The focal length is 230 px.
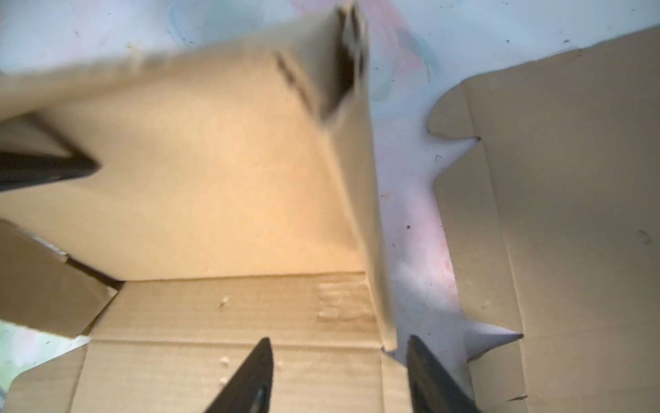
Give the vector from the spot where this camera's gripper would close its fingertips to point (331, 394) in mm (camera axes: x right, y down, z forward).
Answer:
(-2, 63, 63)

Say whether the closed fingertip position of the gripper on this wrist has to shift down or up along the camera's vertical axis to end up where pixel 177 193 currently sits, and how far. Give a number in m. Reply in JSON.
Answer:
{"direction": "up", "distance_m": 0.061}

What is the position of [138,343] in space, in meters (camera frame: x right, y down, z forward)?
(-0.173, 0.104, 0.203)

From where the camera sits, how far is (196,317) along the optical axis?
198 millimetres

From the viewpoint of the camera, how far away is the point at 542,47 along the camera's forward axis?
20.1cm

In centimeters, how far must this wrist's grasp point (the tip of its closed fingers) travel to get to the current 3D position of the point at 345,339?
8.0

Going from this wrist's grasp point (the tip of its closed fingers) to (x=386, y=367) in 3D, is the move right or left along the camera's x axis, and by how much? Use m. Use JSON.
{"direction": "right", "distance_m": 0.035}

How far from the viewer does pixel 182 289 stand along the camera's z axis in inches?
8.31

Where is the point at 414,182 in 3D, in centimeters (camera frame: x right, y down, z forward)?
(7.1, -2.7, 20.9)

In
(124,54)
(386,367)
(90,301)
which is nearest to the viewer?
(386,367)

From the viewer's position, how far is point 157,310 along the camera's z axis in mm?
209

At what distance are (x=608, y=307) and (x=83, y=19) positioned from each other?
1.831 ft

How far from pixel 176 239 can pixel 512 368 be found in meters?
0.284

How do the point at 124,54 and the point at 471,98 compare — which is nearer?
the point at 471,98

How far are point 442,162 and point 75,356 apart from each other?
0.373 m

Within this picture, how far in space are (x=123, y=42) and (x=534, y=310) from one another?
45.7 cm

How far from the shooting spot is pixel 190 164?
10.7 centimetres

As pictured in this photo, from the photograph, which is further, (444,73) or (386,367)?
(444,73)

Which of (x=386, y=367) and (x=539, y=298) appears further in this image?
(x=539, y=298)

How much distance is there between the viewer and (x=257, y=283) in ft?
0.646

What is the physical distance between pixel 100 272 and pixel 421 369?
0.286m

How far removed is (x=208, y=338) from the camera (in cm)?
19.0

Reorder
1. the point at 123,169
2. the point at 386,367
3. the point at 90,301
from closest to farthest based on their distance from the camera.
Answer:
the point at 123,169
the point at 386,367
the point at 90,301

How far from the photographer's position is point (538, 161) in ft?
0.643

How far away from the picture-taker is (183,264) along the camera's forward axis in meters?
0.197

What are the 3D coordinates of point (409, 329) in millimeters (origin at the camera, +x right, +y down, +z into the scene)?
(65, 95, 208)

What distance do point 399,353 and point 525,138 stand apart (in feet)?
0.671
